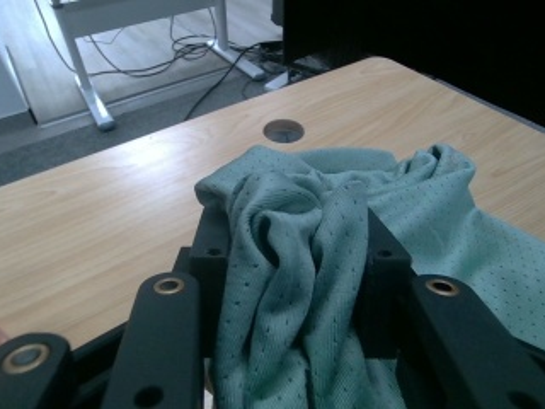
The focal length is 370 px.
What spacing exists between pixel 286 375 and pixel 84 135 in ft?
5.491

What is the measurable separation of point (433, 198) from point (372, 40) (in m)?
1.482

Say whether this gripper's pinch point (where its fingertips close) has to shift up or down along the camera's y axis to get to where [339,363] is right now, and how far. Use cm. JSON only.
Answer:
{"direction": "down", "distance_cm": 2.6}

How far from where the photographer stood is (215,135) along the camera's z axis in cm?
43.9

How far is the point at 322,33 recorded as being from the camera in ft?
5.428

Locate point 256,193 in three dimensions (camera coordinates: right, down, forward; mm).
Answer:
(-4, -3, 86)

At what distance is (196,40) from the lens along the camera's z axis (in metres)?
2.151

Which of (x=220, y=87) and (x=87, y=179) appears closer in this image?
(x=87, y=179)

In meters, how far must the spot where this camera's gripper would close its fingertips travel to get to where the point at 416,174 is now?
0.043

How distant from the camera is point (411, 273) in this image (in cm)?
7.5

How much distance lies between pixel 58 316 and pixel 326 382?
26.8 cm

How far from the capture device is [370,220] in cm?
8.8

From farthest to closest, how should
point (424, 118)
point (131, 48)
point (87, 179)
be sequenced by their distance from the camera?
point (131, 48) → point (424, 118) → point (87, 179)

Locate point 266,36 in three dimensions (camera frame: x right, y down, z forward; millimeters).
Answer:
(-38, -994, 2184)

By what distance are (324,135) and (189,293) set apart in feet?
1.290

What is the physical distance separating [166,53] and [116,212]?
6.414 feet

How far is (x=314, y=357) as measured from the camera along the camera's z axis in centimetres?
7.6

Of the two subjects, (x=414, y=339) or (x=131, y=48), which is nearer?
(x=414, y=339)

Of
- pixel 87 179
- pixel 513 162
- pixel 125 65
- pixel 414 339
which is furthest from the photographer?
pixel 125 65

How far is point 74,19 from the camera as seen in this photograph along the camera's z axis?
148.5cm

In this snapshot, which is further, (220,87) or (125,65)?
(125,65)

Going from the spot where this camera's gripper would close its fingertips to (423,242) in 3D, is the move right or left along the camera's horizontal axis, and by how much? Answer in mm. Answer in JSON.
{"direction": "right", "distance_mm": 35}

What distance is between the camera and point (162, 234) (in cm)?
33.2

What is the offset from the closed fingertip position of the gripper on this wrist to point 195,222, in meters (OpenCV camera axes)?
(-0.076, 0.009, 0.228)

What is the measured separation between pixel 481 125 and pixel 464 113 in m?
0.029

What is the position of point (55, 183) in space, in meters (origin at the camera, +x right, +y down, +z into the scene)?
(-0.229, -0.023, 0.376)

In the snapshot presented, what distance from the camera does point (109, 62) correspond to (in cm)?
187.1
